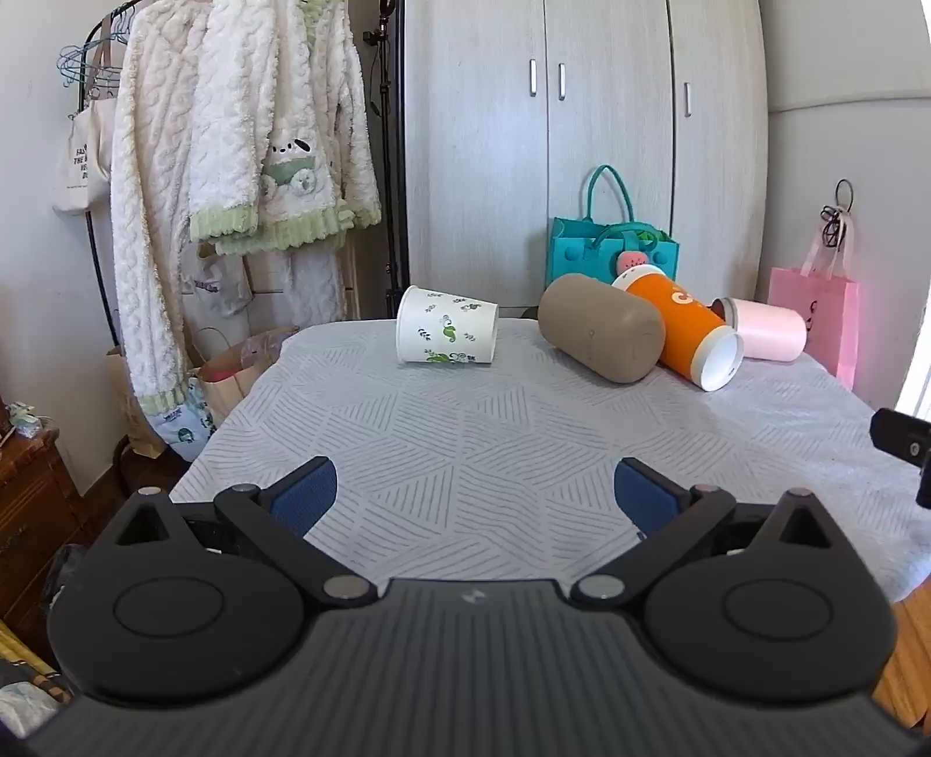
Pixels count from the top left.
Query: In the camera's frame, what displacement brings the grey striped cloth located at [470, 471] to where the orange paper cup located at [703, 350] is? Give left/right, up/down and forward/back.
Result: Right by 19.3 centimeters, up by 7.5 centimeters, forward by 6.8 centimeters
Query: Measured from the camera, is the pink bag located at [825, 298] closer or farther than the orange paper cup located at [703, 350]?
Result: Farther
Query: Horizontal direction for moving the teal handbag located at [589, 248] to the pink bag located at [825, 298]? (left/right)
Result: Right
